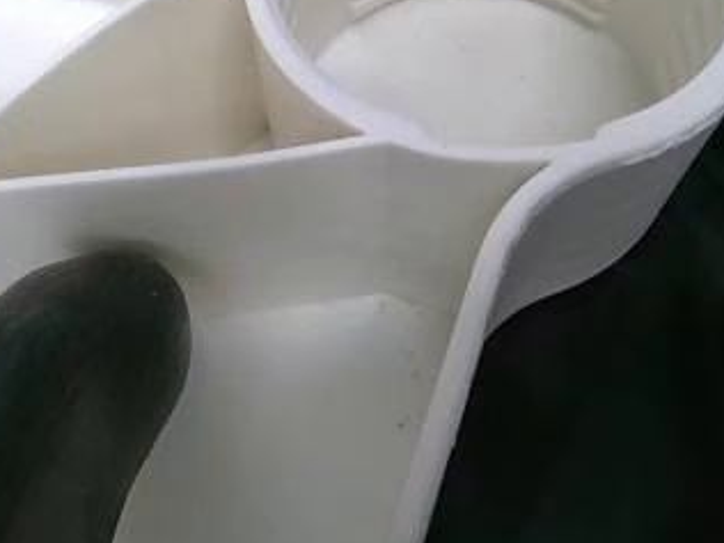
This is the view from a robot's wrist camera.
Depth of the point at (276, 65) from the viewer, in cm? Leave out the unit.
Answer: 9.9
Calculate the distance from the point at (308, 512) to the point at (276, 65). [cm] Leave out the unit.
Answer: 5.0
Estimate, in the real 3D scene, the distance from the point at (113, 514) to the point at (140, 399). [cm] Leave out the unit.
Answer: 1.3
Camera-to-point at (379, 328) range, in cm? Leave out the unit.
Answer: 10.9
The point at (436, 170) and the point at (308, 512): which is further from the camera?
Answer: point at (308, 512)
the depth at the point at (140, 399), in cm? Leave out the unit.
Answer: 9.9
